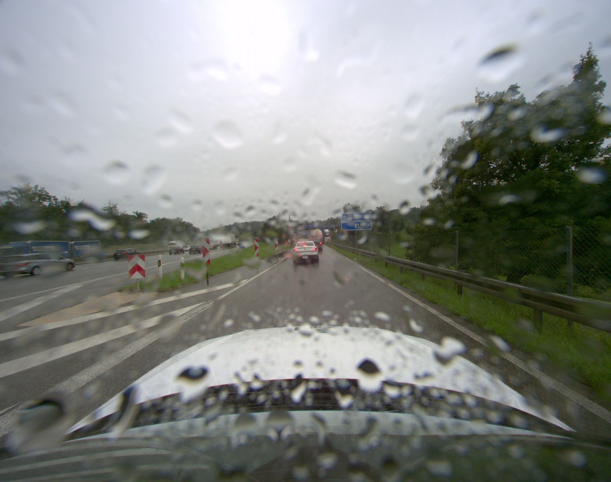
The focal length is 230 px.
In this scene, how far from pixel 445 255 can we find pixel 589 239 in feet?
11.4

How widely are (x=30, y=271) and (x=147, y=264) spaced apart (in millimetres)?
16852

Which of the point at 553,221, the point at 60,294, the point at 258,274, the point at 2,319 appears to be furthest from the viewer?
the point at 258,274

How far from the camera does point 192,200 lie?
8.22m

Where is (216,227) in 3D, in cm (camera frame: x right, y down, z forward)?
(-352, -46, 864)

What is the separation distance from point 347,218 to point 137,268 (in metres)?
29.2

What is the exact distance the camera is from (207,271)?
492 inches

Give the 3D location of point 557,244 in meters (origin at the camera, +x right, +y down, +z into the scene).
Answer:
(6.46, 0.14, 5.97)

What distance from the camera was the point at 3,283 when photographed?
49.0 feet

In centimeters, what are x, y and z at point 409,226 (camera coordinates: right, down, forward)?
(433, -55, 989)

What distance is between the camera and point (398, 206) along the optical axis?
32129mm

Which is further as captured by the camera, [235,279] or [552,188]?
[235,279]

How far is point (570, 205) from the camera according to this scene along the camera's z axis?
7.72 m

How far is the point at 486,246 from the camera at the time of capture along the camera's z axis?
276 inches

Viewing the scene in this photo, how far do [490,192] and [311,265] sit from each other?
9.81m

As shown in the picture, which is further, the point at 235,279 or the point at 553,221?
the point at 235,279

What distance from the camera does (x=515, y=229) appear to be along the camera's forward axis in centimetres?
725

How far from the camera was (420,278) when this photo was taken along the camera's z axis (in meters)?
7.69

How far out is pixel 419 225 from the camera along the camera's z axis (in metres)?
10.5

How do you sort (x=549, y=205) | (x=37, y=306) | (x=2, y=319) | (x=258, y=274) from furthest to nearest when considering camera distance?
(x=258, y=274), (x=549, y=205), (x=37, y=306), (x=2, y=319)

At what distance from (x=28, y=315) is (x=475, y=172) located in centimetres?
1319

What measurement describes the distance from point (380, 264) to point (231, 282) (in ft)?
25.3

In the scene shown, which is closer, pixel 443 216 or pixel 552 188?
pixel 552 188
